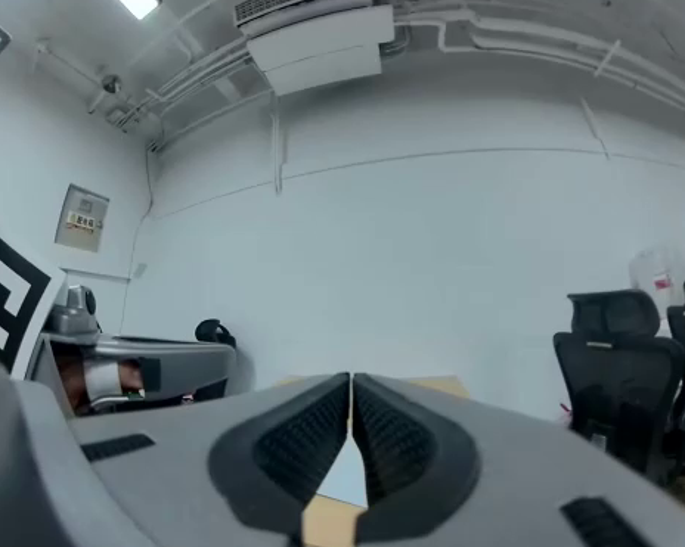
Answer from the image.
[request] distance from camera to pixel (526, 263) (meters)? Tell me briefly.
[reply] Looks like 1.10 m.
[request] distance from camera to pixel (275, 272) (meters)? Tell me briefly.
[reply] Looks like 1.47 m.
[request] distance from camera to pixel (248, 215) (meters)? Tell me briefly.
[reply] Looks like 1.59 m.
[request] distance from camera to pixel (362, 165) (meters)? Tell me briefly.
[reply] Looks like 1.43 m.
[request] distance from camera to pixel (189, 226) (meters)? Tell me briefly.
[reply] Looks like 1.74 m.
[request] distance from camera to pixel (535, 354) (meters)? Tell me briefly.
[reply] Looks like 1.02 m.
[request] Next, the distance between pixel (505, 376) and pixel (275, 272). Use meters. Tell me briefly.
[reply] About 1.58 m, straight-line.
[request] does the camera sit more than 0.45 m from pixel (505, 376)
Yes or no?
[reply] Yes.
